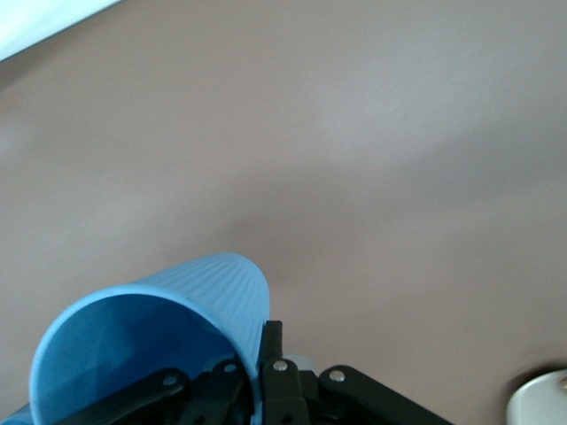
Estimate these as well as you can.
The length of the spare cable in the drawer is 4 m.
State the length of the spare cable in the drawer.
The spare cable in the drawer is 4 m long.
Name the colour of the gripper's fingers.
Black.
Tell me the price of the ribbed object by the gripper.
Can't tell from the photo.
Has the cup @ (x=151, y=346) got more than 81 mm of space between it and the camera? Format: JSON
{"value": true}
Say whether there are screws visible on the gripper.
Yes, there are.
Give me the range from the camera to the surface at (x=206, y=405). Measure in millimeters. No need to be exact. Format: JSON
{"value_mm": 91}
